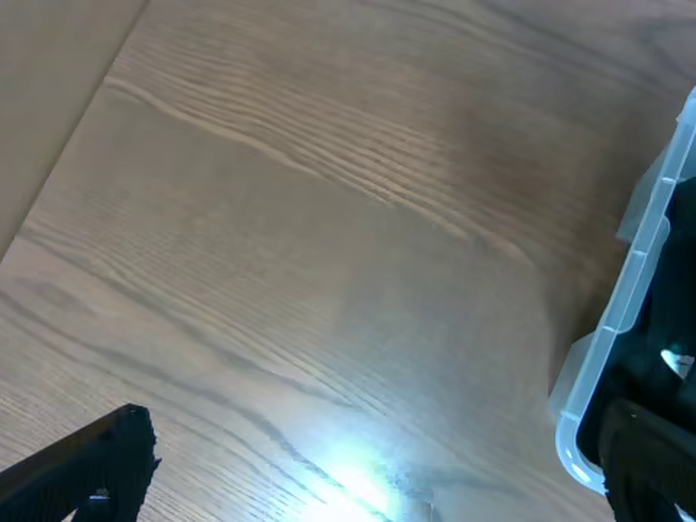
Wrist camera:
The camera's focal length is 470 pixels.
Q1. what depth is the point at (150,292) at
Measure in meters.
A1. Depth: 0.487 meters.

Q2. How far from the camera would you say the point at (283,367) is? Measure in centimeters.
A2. Roughly 44.7 centimeters from the viewpoint.

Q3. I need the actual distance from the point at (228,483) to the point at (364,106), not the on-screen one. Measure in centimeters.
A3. roughly 38.7 centimeters

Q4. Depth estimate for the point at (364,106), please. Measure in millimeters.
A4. About 480 millimeters.

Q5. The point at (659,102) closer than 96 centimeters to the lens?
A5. yes

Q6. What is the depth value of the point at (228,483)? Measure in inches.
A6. That's 17.2 inches.

